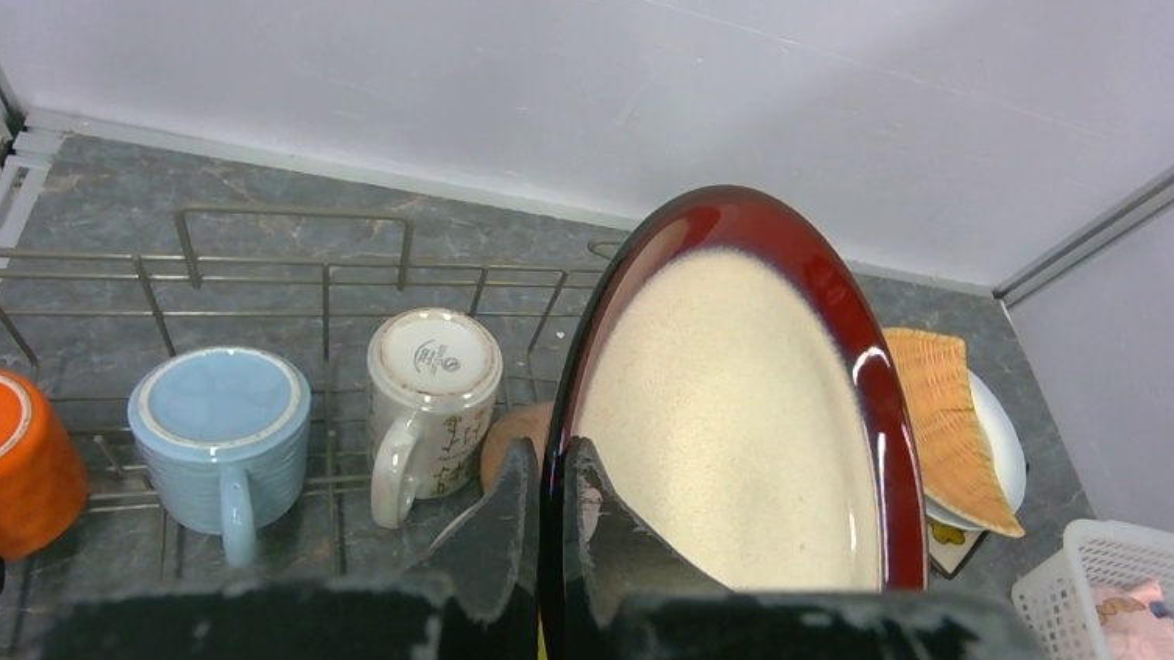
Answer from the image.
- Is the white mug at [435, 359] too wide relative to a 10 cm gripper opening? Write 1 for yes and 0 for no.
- 0
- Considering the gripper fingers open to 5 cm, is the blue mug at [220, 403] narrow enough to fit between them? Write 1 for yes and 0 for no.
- 0
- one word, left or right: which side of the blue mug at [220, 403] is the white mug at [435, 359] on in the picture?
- Right
